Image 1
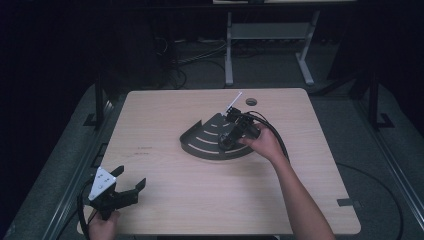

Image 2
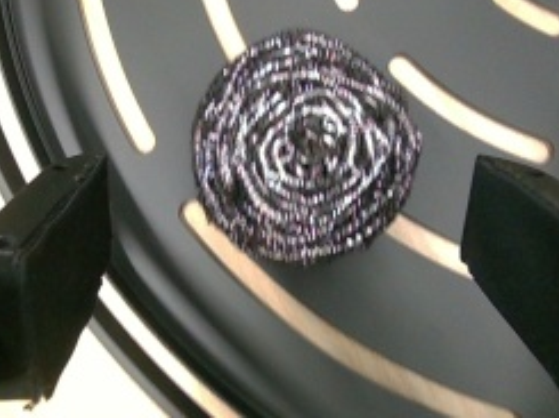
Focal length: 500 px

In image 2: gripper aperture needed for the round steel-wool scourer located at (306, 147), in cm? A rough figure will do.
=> 6
